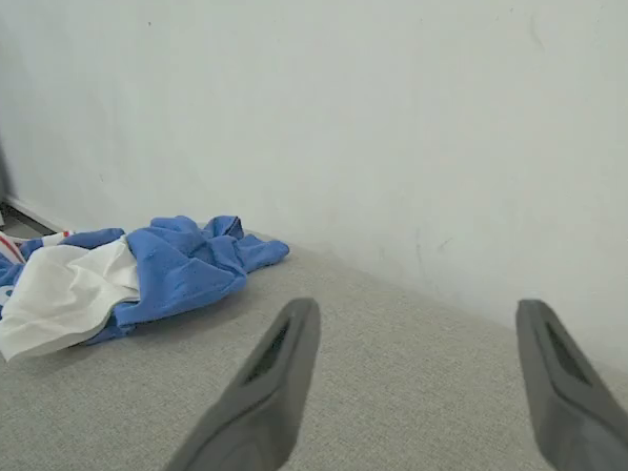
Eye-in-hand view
Input: How much farther than pixel (x=180, y=366) is pixel (x=499, y=232) from the camera?
Output: 6.0 inches
Input: How much farther than pixel (x=370, y=13) is pixel (x=51, y=38) from the camera?
Output: 24.4 inches
Input: How much farther than pixel (x=282, y=9) is pixel (x=58, y=177) from the camera?
Output: 31.1 inches
Input: If you measured straight from pixel (x=47, y=206) to pixel (x=180, y=366) with a ruler, what would you get?
Output: 53.8 inches
Input: Looking at this photo, what's the depth of pixel (x=47, y=206)?
Output: 62.1 inches
Input: Find the distance between pixel (x=58, y=177) and pixel (x=370, y=13).
Output: 44.4 inches
Input: What is the Euclidean distance between pixel (x=51, y=38) and pixel (x=499, y=232)?
Output: 41.4 inches
